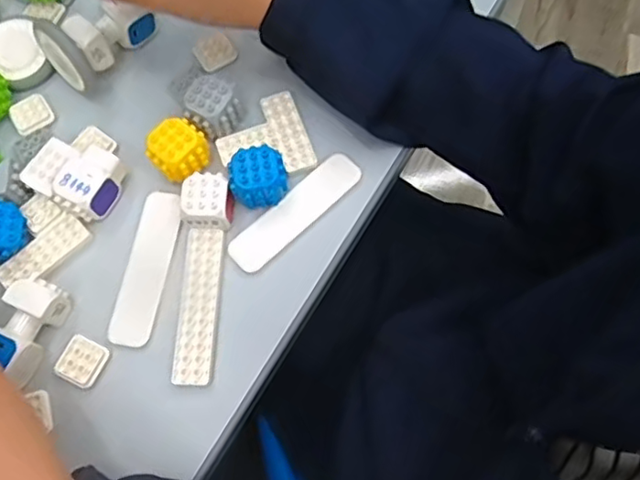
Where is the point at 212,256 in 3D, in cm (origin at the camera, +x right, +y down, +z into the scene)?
(-7.2, 1.1, 40.8)

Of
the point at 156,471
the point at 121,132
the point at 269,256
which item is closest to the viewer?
the point at 156,471

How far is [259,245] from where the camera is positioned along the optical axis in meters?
0.411

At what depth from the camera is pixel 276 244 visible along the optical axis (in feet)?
1.349

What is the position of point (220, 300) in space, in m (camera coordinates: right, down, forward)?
(-0.066, 0.040, 0.399)

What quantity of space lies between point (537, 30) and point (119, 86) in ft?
3.924

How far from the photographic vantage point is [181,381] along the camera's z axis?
1.246 ft

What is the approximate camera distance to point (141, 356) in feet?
1.287

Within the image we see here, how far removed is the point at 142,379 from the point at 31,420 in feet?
0.255

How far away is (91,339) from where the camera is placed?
0.397 meters

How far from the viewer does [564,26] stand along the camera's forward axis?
133.2 centimetres

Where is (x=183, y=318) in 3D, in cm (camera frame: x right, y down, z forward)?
(-8.9, 5.1, 39.6)

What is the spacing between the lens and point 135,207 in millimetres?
427

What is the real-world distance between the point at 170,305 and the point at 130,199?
0.084 meters

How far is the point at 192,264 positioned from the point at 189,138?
0.277ft

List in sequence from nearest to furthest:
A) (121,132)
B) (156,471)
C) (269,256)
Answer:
1. (156,471)
2. (269,256)
3. (121,132)

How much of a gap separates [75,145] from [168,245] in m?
0.102

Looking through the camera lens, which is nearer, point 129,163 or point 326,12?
point 326,12

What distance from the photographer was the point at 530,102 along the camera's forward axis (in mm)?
381

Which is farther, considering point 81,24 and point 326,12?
point 81,24

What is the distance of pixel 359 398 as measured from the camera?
0.457 m

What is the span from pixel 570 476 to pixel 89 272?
31.9 cm

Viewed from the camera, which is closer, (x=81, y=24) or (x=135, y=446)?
(x=135, y=446)
